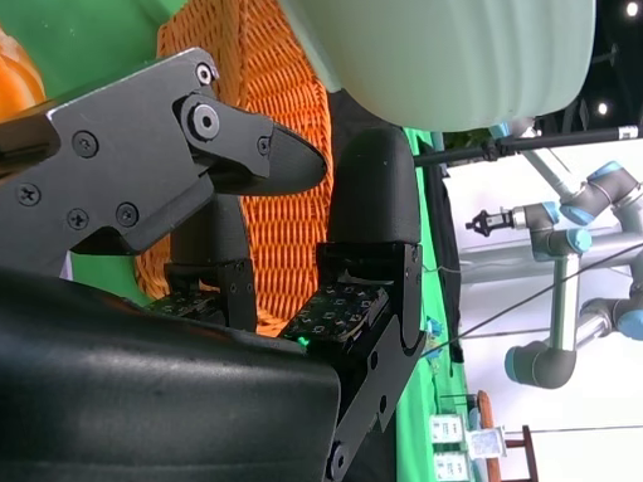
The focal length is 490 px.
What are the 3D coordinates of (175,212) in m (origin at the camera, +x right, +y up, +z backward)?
(-0.027, 0.005, -0.092)

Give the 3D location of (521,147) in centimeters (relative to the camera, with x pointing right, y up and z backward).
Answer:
(36.8, 17.2, -88.5)

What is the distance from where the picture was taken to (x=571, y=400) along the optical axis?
6.110ft

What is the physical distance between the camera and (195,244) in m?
0.147

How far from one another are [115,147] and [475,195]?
2236mm

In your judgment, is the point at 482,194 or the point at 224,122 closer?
the point at 224,122

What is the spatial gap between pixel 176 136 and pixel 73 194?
0.072ft

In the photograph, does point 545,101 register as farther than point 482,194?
No

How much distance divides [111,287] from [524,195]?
210.9 cm

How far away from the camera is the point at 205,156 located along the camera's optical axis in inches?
3.83

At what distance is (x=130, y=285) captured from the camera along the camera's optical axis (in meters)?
0.301

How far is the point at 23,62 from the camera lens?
0.594ft

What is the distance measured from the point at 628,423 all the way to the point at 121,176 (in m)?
2.196

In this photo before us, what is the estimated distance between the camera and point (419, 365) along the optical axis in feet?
2.745

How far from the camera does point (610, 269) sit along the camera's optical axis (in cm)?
166.8

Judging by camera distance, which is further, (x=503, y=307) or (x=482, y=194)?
(x=482, y=194)

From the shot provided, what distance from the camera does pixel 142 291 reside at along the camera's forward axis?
311 millimetres
